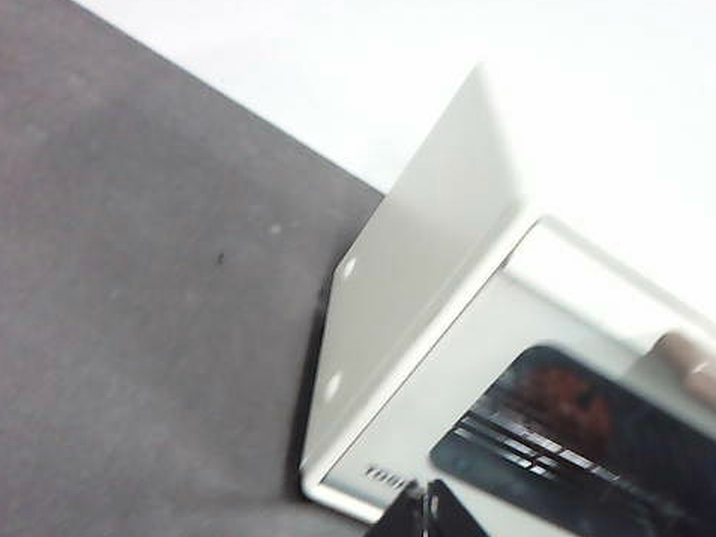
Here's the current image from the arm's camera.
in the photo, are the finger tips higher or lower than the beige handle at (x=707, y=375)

In the photo, the finger tips appear lower than the beige handle at (x=707, y=375).

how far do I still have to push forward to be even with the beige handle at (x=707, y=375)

Close to 12.6 cm.

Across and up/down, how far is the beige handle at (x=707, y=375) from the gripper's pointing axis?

Shift 10.8 cm right and 3.4 cm down.

